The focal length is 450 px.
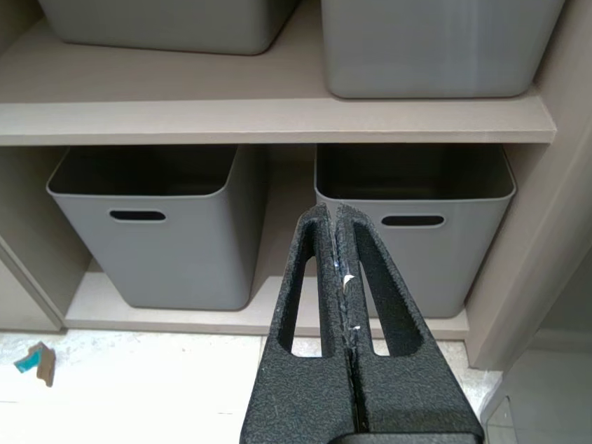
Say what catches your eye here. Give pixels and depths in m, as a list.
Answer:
- small scrap (35, 361): 0.793 m

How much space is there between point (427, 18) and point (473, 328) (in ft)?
1.678

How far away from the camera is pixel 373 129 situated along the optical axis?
501mm

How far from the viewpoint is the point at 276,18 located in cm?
61.7

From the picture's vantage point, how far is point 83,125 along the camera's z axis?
534 mm

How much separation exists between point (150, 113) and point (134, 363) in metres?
0.470

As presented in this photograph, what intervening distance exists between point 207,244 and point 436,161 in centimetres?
47.6

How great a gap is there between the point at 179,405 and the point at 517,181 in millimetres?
615

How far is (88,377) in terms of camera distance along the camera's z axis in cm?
78.4

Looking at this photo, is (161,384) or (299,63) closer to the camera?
(299,63)

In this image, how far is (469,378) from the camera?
0.770 meters

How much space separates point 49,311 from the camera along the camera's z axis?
79.1 cm

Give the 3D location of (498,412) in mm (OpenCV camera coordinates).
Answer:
(282, 266, 627)

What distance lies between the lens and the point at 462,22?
452mm

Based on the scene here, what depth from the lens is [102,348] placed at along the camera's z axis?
0.822m

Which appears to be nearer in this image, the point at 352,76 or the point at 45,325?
the point at 352,76

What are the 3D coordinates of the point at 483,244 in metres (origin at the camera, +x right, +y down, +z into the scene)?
(0.263, 0.031, 0.638)
